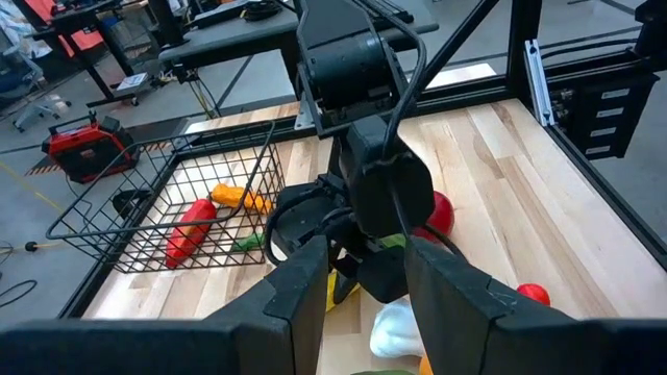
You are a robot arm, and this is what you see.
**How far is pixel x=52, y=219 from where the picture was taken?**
Roughly 2.35 m from the viewpoint.

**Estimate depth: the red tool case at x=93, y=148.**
I'd say 2.46 m.

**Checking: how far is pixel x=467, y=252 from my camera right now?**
It's roughly 0.41 m from the lens.

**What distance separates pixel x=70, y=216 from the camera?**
2.30 m.

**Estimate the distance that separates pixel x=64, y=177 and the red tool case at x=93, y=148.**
It's about 0.62 m.

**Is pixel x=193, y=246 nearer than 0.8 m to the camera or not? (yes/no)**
yes

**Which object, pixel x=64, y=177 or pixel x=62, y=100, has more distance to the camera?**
The farther one is pixel x=62, y=100.

